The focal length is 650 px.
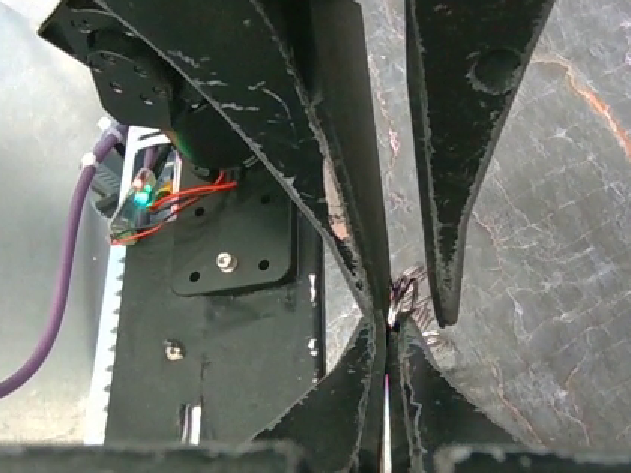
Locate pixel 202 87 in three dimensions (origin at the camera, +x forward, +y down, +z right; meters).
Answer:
(0.102, -0.022, -0.017)

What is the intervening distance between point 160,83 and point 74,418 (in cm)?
18.4

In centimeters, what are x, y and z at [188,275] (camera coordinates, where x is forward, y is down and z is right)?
(35.9, 2.1, -6.6)

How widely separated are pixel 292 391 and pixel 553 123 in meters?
0.192

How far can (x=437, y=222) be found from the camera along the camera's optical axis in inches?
4.91

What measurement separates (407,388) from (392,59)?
1.045ft

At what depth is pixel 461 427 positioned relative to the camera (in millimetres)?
81

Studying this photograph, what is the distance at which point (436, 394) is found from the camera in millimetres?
93

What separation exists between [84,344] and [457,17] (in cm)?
33.4

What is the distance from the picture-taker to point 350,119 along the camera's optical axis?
0.130m

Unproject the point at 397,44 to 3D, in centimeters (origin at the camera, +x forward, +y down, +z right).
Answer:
(39.2, -11.6, 5.0)

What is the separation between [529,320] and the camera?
29.1cm

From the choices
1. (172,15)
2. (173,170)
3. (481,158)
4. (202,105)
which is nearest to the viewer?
(172,15)

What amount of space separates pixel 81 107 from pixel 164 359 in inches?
8.01

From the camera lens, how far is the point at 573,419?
0.871ft

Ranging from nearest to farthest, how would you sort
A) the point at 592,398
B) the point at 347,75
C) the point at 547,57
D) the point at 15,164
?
1. the point at 347,75
2. the point at 592,398
3. the point at 547,57
4. the point at 15,164

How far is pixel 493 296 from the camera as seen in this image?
11.90 inches

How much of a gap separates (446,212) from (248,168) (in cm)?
26.2

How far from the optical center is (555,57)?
0.348 m

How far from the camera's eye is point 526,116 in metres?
0.338

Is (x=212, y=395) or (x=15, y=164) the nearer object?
(x=212, y=395)

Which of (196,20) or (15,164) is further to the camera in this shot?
(15,164)

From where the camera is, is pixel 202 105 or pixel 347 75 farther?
pixel 202 105
